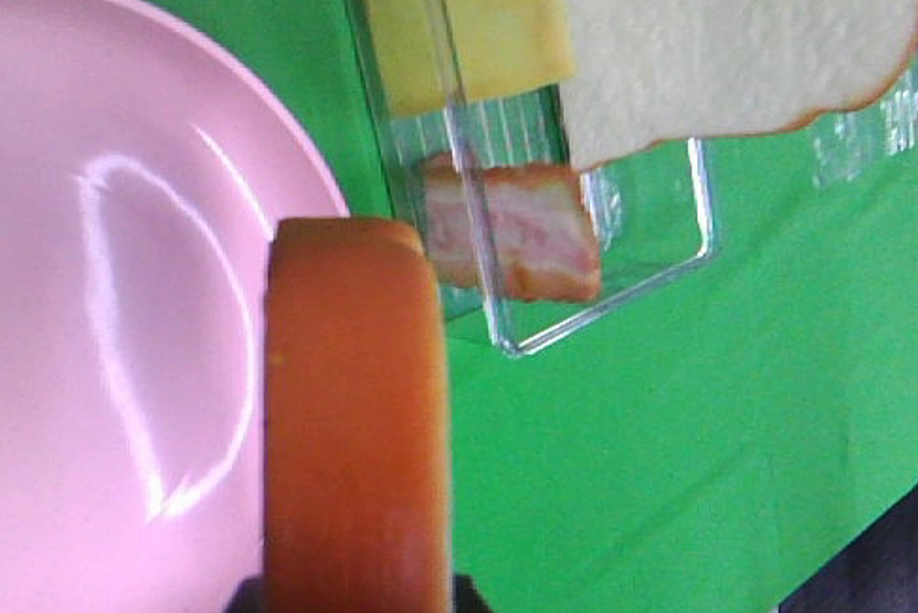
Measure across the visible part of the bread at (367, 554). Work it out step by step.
Real size ≈ 1.7 cm
Opposite edges: (266, 554), (447, 554)
Apparent size = 447 − 266 = 181 px
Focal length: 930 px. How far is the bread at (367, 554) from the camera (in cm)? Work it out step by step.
Depth = focal length × real size ÷ apparent size = 930 × 1.7 ÷ 181 = 8.7 cm
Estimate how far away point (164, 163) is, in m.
0.285
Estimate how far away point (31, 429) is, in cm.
26.7
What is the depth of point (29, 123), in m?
0.261
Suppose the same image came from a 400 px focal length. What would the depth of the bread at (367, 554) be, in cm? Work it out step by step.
Depth = focal length × real size ÷ apparent size = 400 × 1.7 ÷ 181 = 3.8 cm
